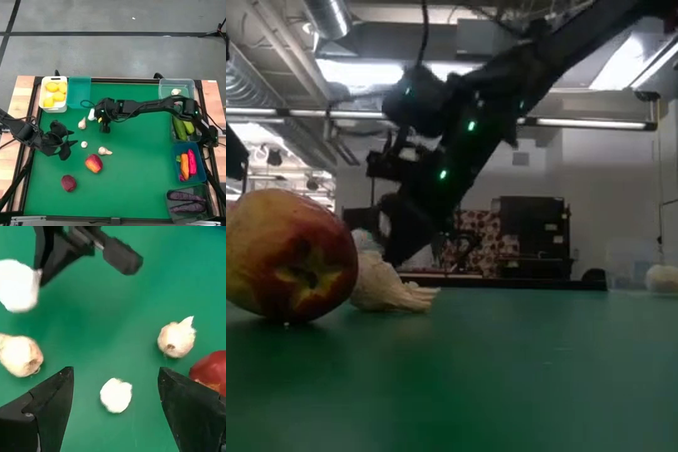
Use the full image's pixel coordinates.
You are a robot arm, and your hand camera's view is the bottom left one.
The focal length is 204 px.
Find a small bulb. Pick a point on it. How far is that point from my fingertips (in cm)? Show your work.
Where the fingertips would meet: pixel (110, 376), depth ≈ 11.0 cm
Small bulb: pixel (115, 395), depth ≈ 19.9 cm
Ahead = object depth − fingertip depth = 19.9 − 11.0 = 8.9 cm
Right of the fingertips ≈ 1.4 cm
Down from the fingertips ≈ 3.5 cm
Total distance = √(ahead² + right² + down²) = √(8.9² + 1.4² + 3.5²) = 9.7 cm
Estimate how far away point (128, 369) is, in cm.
23.9
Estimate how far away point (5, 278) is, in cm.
20.5
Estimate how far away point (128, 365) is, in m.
0.24
